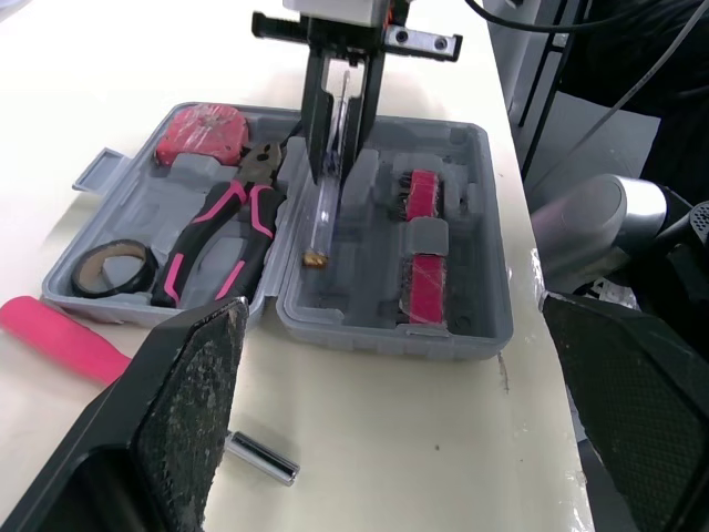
**what is distance of the point at <19, 336> to the camera
1: 17 inches 2: 9 inches**
2

**How much further from the lens than the point at <60, 351> is the point at <502, 185>?
1: 2 inches 2: 1 inch 3: 4 inches 4: 7 inches**
3

**I want the one farther from the camera, the point at <404, 438> or the point at <594, 353>.
1: the point at <594, 353> 2: the point at <404, 438>**
2

**How far away does the point at <447, 399> sit from the point where this was shot?
1: 8 inches 2: 39 inches 3: 18 inches**
1

